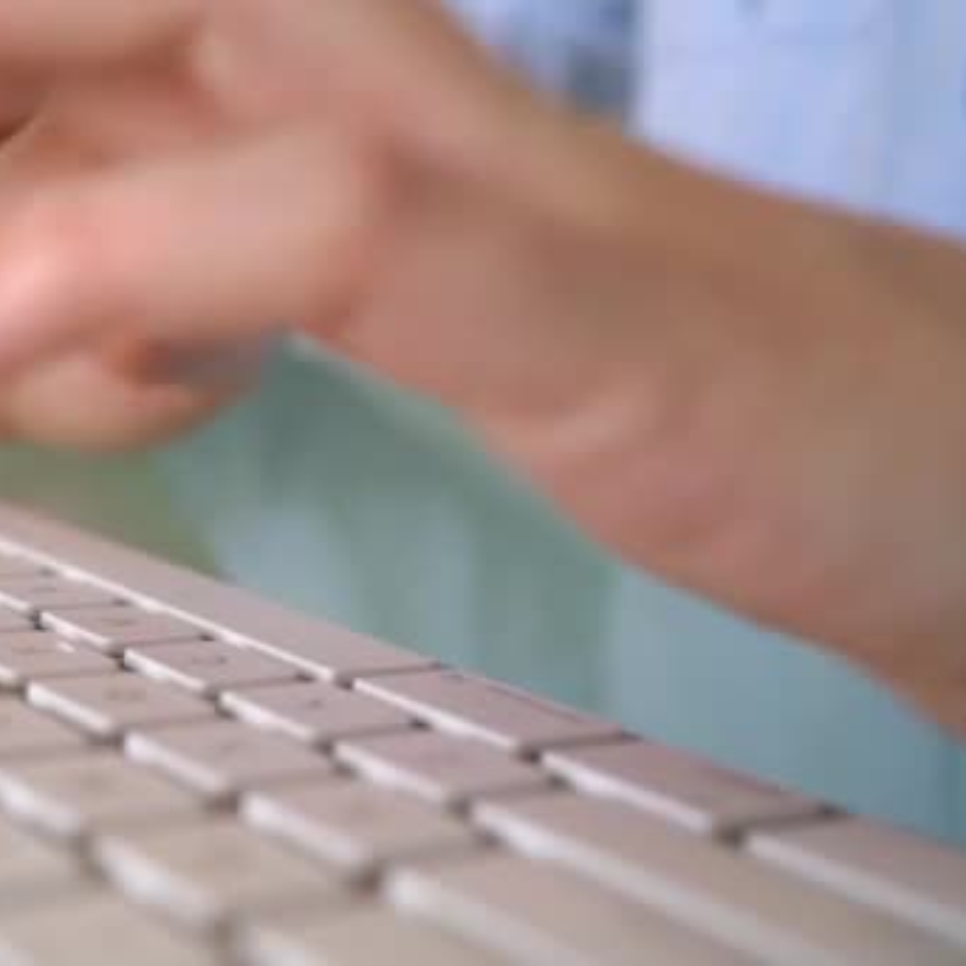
Q: Can you tell how far the keyboard key at column 676, row 786 is from the camera?
A: 0.191 meters
Q: Can you tell how far the spot at column 540, row 283 is from the camera?
A: 0.185 meters
Q: Can you tell how far the spot at column 538, row 281 is from the camera?
A: 0.185 meters
